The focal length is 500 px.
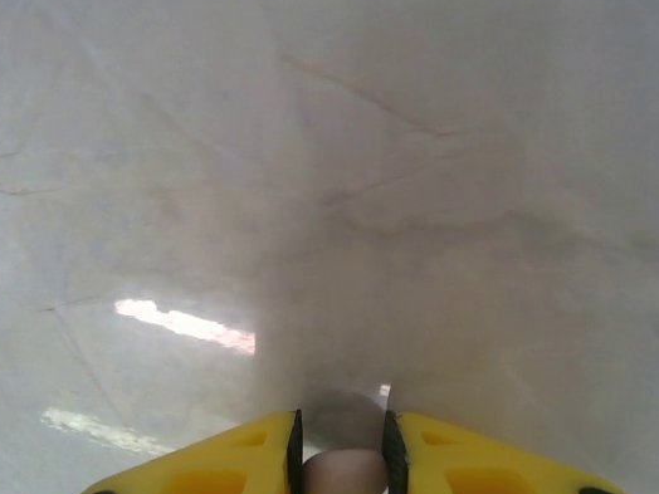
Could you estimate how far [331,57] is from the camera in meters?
0.07

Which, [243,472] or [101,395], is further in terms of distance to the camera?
[101,395]

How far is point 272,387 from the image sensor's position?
94mm

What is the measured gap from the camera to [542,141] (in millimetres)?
71

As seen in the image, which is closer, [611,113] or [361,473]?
[611,113]

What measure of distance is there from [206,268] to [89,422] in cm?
4.9

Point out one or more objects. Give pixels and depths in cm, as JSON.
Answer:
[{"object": "pale pink earbud", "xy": [343, 489], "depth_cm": 8.6}]

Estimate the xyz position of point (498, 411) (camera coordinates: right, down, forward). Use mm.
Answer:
(30, 29, 86)

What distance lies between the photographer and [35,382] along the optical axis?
0.11 m

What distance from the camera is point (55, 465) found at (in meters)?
0.11

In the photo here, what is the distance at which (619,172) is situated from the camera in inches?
2.76

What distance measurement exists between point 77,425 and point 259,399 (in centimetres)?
4.4

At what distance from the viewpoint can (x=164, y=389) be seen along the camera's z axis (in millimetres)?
99

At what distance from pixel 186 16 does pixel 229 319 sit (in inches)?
2.00

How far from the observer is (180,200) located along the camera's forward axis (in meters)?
0.09

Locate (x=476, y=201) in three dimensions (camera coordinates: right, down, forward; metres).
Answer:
(0.022, -0.007, 0.075)
